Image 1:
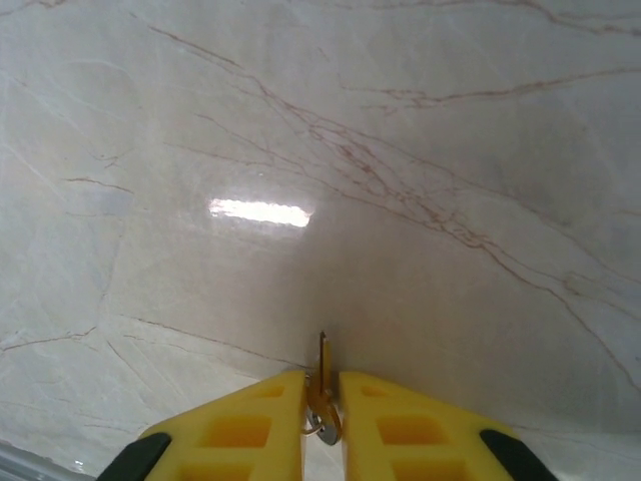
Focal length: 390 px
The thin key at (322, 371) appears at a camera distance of 8.9 cm.
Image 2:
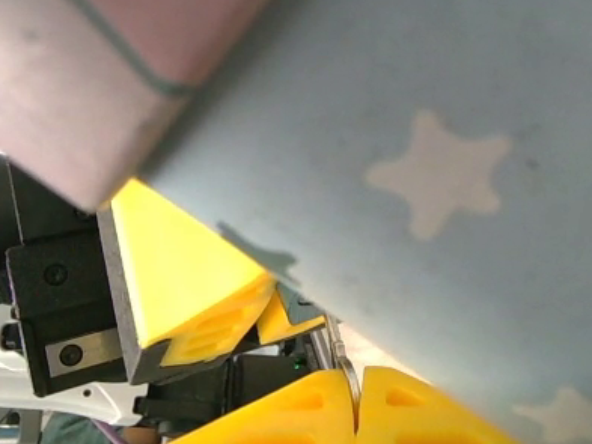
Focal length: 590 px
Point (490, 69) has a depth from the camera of 4.4 cm.
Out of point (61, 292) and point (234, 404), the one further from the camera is point (234, 404).
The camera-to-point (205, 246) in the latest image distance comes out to 10.7 cm.
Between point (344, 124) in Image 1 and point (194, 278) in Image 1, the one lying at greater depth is point (194, 278) in Image 1.
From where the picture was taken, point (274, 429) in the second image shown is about 7.4 cm away.
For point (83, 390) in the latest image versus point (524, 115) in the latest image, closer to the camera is point (524, 115) in the latest image.
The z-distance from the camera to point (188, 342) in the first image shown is 10.3 cm.
